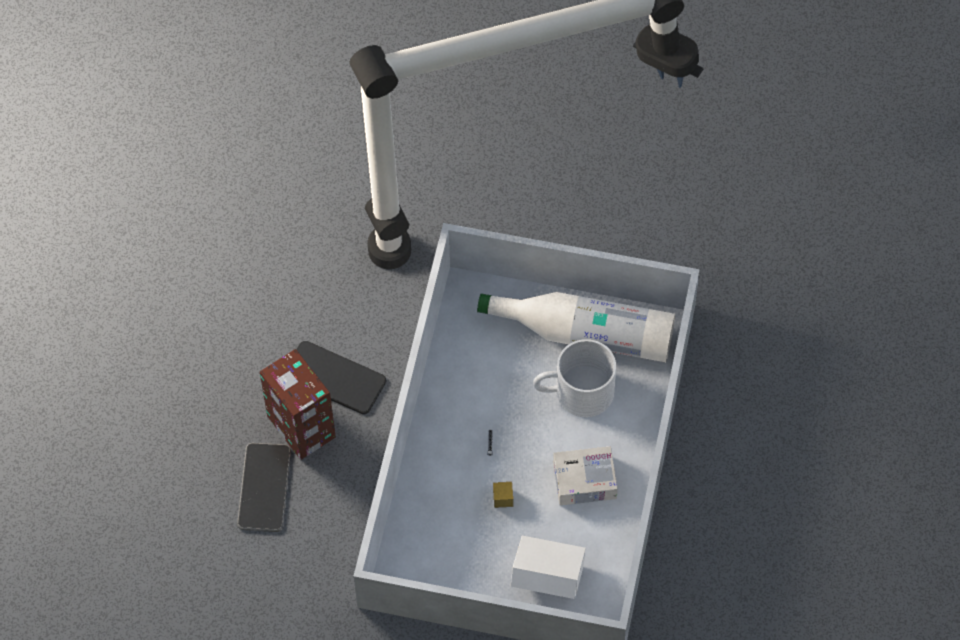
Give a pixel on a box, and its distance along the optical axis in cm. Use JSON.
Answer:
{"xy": [585, 475], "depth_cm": 428.7}

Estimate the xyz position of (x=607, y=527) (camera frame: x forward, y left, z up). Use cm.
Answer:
(428.7, -19.1, -31.1)

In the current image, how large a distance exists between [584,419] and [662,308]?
0.750ft

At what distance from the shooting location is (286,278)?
4495mm

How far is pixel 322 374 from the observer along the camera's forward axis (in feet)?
14.456

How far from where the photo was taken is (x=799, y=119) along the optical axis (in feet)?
15.163

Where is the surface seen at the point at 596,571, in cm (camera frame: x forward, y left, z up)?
(425.4, -17.3, -37.4)

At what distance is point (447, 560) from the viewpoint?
4.265 metres

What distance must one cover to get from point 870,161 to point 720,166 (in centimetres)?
24.1

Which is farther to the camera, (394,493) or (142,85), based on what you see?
(142,85)

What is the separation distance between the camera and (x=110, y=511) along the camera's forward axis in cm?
431.1

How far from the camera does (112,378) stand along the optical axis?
441.6 cm

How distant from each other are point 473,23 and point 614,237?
46.4cm

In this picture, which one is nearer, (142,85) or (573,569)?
(573,569)

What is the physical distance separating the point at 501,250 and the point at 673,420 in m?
0.373

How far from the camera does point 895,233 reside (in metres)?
4.521

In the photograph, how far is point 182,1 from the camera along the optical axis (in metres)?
4.742
